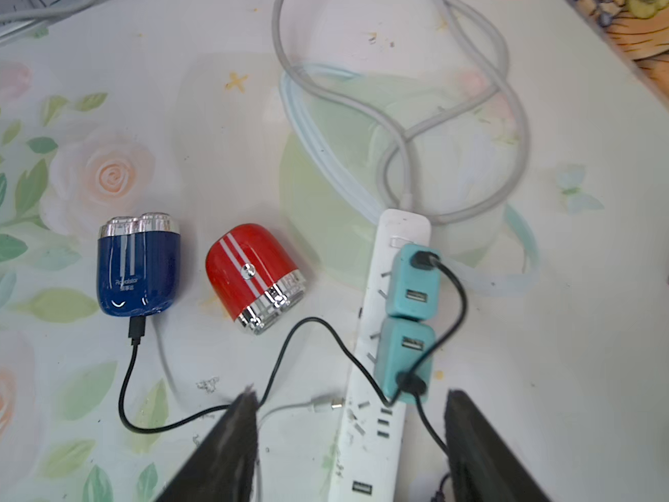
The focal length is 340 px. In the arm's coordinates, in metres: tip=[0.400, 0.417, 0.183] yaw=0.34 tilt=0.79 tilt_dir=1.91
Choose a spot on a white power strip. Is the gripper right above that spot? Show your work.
White power strip: at (371, 426)
Going straight down, the gripper lands at: (352, 363)
Gap right in the image ~ 0.013 m
Gap up in the image ~ -0.034 m
Image right, in the arm's axes = (cos(yaw), sin(yaw)) = (cos(0.34), sin(0.34)) = (0.943, 0.333)
Image up, in the arm's axes = (-sin(yaw), cos(yaw)) = (-0.333, 0.943)
Move = gap right * image right + gap up * image up = 0.013 * (0.943, 0.333) + (-0.034) * (-0.333, 0.943) = (0.024, -0.028) m
Goal = tip + move = (0.400, 0.417) + (0.024, -0.028) = (0.424, 0.389) m
Length of the move = sqrt(0.024**2 + (-0.028)**2) = 0.037 m
Lined up (within 0.02 m)? 0.037 >= 0.02, so no
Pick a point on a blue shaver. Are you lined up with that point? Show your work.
Blue shaver: at (137, 241)
Going straight down, the gripper lands at: (352, 363)
Gap right in the image ~ -0.154 m
Gap up in the image ~ 0.075 m
Image right, in the arm's axes = (cos(yaw), sin(yaw)) = (cos(0.34), sin(0.34)) = (0.943, 0.333)
Image up, in the arm's axes = (-sin(yaw), cos(yaw)) = (-0.333, 0.943)
Move = gap right * image right + gap up * image up = -0.154 * (0.943, 0.333) + 0.075 * (-0.333, 0.943) = (-0.170, 0.019) m
Goal = tip + move = (0.400, 0.417) + (-0.170, 0.019) = (0.230, 0.436) m
Length of the move = sqrt((-0.170)**2 + 0.019**2) = 0.171 m
Lined up (within 0.02 m)? 0.171 >= 0.02, so no
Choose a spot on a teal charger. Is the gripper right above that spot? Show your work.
Teal charger: at (416, 279)
Going straight down, the gripper lands at: (352, 363)
Gap right in the image ~ 0.037 m
Gap up in the image ~ 0.046 m
Image right, in the arm's axes = (cos(yaw), sin(yaw)) = (cos(0.34), sin(0.34)) = (0.943, 0.333)
Image up, in the arm's axes = (-sin(yaw), cos(yaw)) = (-0.333, 0.943)
Move = gap right * image right + gap up * image up = 0.037 * (0.943, 0.333) + 0.046 * (-0.333, 0.943) = (0.020, 0.056) m
Goal = tip + move = (0.400, 0.417) + (0.020, 0.056) = (0.420, 0.473) m
Length of the move = sqrt(0.020**2 + 0.056**2) = 0.059 m
Lined up (within 0.02 m)? 0.059 >= 0.02, so no
